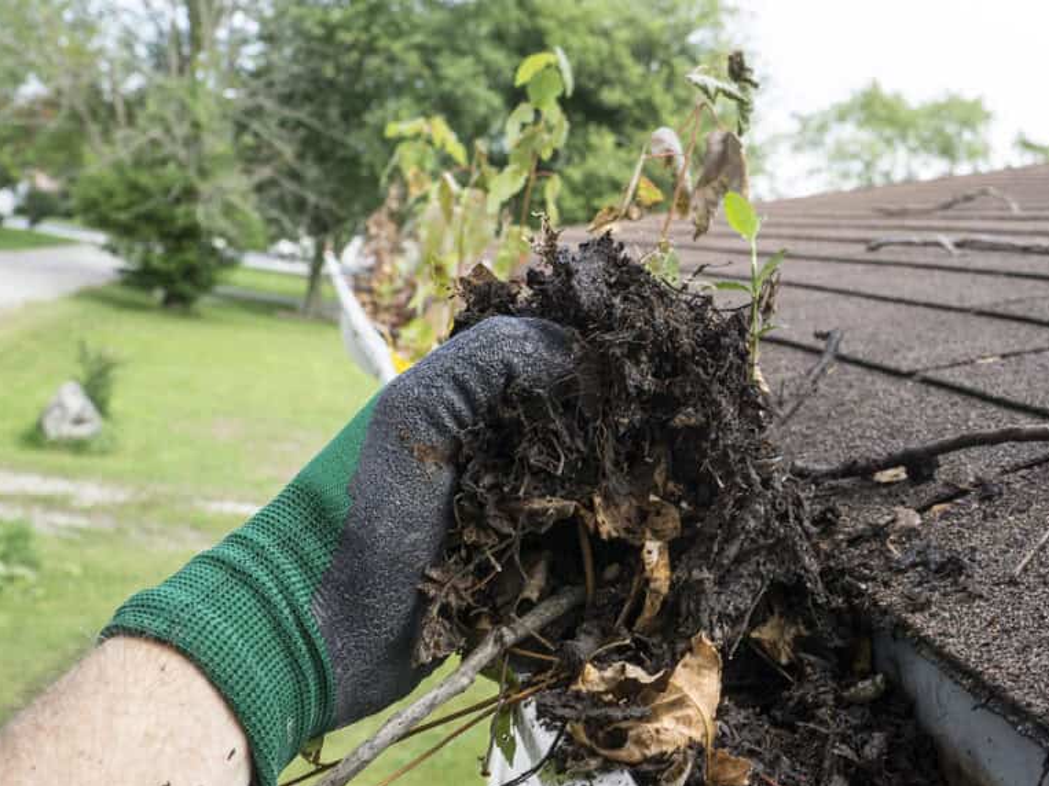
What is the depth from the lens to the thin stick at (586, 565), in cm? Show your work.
Edges: (582, 521), (592, 599)
Real size across the view ~ 3.0 cm
Size in the image = sqrt((592 - 582)**2 + (599 - 521)**2) = 79 px
Focal length ~ 1010 px
Depth = focal length * real size / size in the image = 1010 * 3.0 / 79 = 38.4 cm
